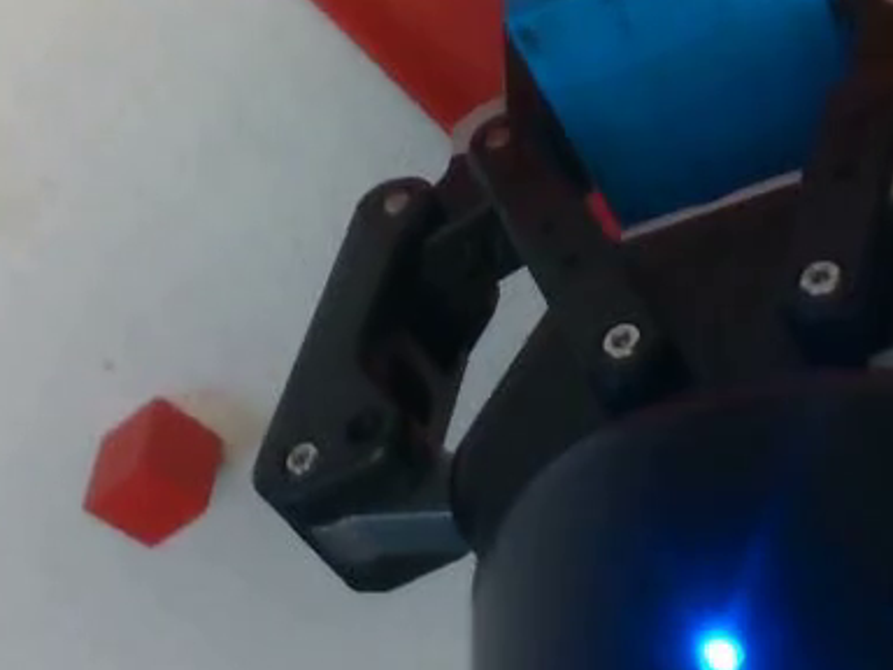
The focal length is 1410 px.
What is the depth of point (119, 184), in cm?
40.8
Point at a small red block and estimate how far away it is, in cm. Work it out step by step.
Position in the image: (156, 464)
Endpoints: (123, 529), (187, 416)
Size in pixels = sqrt((187 - 123)**2 + (529 - 416)**2) = 130 px
True size ~ 3.9 cm
Depth = focal length * true size / size in pixels = 1410 * 3.9 / 130 = 42.3 cm
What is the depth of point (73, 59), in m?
0.384
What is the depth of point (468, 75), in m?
0.386
